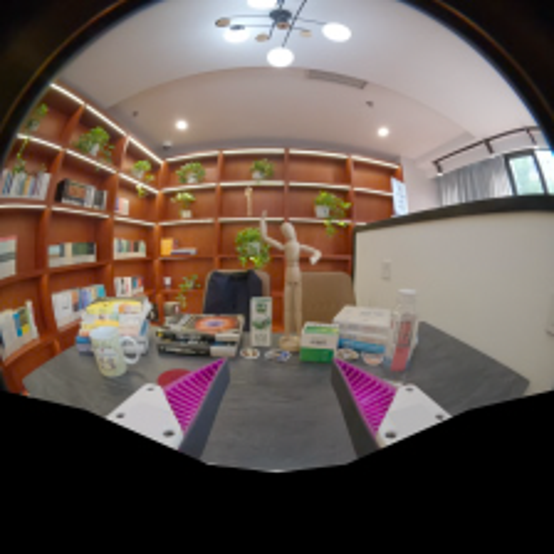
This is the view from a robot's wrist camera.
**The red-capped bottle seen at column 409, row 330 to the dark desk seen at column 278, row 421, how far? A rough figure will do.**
My estimate is 0.29 m.

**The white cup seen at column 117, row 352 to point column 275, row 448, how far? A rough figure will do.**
My estimate is 0.36 m.

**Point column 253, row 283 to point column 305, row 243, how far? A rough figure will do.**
My estimate is 1.56 m.

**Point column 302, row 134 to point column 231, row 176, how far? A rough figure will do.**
My estimate is 1.00 m.

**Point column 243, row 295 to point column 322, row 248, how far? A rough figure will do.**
My estimate is 1.66 m.

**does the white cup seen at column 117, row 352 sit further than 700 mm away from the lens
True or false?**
False

